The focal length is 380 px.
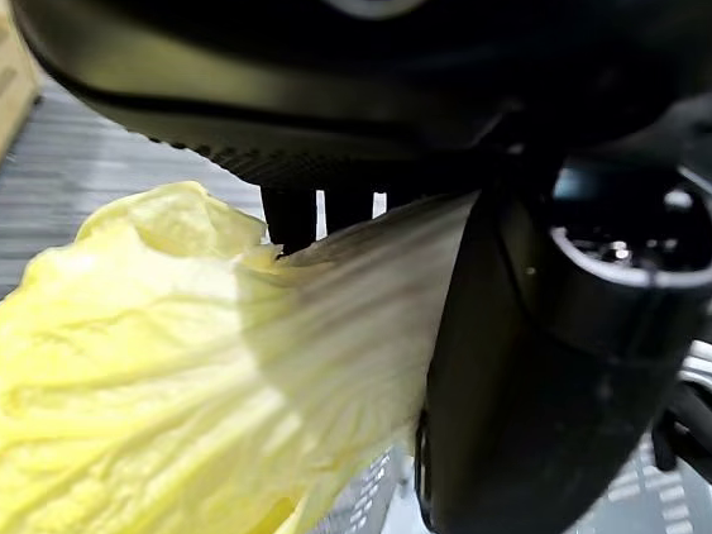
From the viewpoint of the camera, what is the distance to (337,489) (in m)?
0.09

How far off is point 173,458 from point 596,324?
0.09 meters

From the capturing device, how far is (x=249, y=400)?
8.7 cm

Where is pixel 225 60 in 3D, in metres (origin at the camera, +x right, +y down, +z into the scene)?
(-0.015, -0.024, 0.049)

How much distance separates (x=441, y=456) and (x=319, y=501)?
3.6cm

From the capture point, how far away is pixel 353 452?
8.0 centimetres

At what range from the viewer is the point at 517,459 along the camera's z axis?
2.31 inches

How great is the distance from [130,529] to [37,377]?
0.04 m

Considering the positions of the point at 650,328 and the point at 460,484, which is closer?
the point at 650,328

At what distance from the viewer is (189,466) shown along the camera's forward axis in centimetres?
8.9

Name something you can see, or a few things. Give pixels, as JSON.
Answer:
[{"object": "yellow cabbage leaf", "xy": [142, 389]}]

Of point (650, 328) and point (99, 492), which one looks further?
point (99, 492)

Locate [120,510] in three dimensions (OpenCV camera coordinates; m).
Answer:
(-0.053, 0.055, 0.089)

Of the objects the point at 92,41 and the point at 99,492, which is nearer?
the point at 92,41

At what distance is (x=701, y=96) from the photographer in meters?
0.05

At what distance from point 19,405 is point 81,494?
2.5 cm

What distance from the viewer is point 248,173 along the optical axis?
7.9 centimetres

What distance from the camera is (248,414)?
0.09 metres
